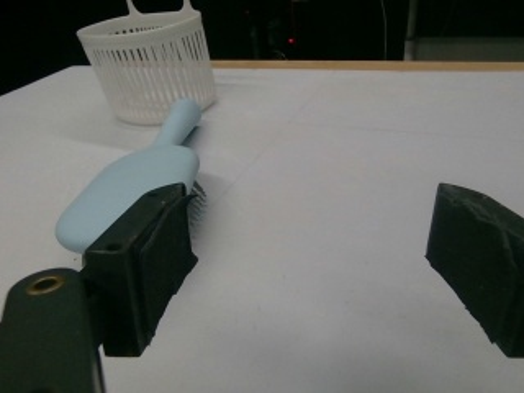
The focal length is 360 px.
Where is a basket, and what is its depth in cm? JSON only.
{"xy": [148, 69], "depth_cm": 33.7}
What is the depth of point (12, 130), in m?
0.43
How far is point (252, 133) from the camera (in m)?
0.34
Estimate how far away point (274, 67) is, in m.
0.55
